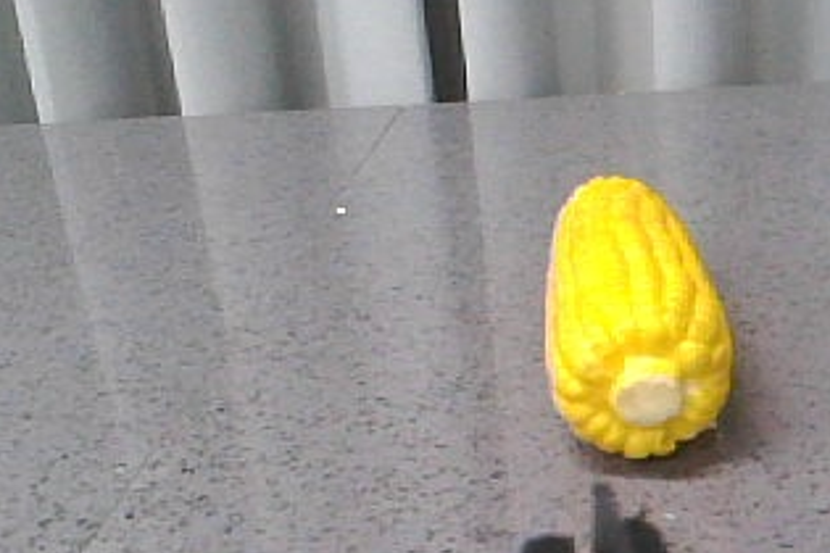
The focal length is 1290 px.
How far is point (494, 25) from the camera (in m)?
0.758
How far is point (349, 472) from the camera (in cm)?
35.9
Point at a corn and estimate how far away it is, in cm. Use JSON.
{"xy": [638, 325], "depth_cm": 33.6}
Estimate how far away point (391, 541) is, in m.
0.324
